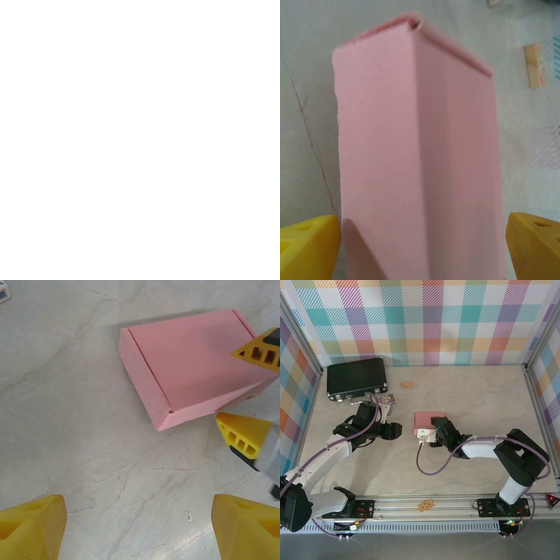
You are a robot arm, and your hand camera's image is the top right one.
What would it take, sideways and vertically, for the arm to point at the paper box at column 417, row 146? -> 0.1 inches to the left / 1.4 inches up
